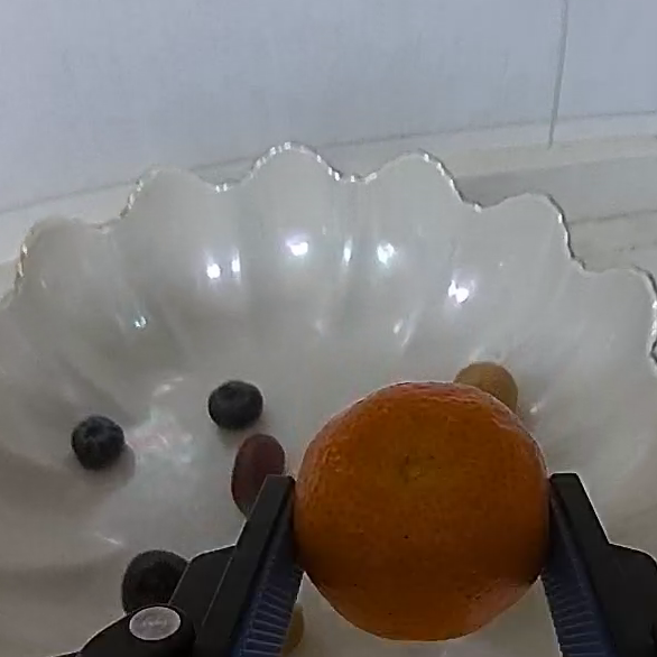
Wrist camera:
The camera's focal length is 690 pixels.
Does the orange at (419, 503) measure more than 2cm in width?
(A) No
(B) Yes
B

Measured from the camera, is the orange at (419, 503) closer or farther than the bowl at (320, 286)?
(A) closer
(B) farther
A

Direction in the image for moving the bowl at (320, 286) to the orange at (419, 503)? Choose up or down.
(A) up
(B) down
B

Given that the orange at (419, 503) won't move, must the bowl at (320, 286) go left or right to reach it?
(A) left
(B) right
B

